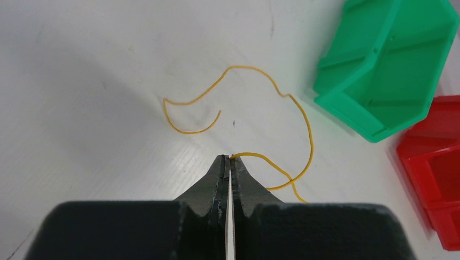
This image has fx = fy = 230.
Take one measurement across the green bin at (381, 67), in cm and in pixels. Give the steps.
Real size: about 13.3 cm
Edge pixels: (332, 43), (438, 81)
Size in pixels = sqrt((438 - 332)^2 + (81 - 43)^2) = 113 px
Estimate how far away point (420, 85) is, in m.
0.280
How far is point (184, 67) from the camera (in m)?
0.237
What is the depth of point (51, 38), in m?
0.191
